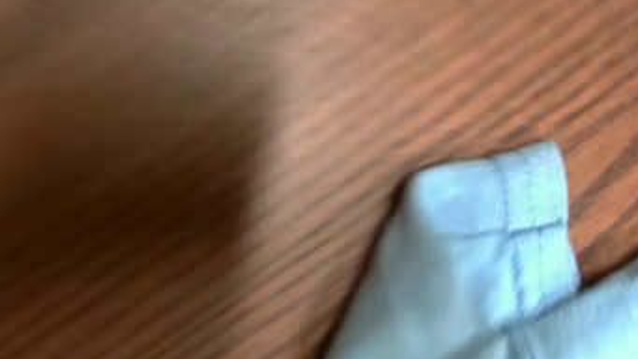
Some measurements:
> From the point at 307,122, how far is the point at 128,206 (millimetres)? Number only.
41
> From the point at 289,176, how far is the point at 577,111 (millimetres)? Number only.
68
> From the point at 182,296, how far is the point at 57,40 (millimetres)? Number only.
57
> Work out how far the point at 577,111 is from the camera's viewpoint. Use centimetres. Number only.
14
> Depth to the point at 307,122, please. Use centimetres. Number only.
13
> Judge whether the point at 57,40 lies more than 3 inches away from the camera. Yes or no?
Yes
